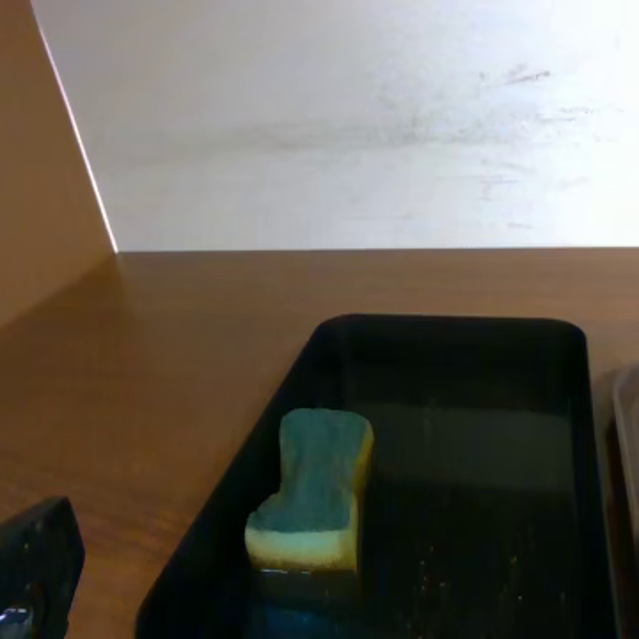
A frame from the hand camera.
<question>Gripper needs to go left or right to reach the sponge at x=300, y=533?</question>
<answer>left</answer>
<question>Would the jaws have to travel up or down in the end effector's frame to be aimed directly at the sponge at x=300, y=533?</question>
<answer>down</answer>
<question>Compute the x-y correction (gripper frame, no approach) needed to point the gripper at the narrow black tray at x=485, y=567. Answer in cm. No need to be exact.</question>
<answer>right 6cm and down 16cm</answer>
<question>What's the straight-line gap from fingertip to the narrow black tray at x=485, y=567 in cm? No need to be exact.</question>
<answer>21cm</answer>
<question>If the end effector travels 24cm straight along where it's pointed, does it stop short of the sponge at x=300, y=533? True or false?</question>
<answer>false</answer>
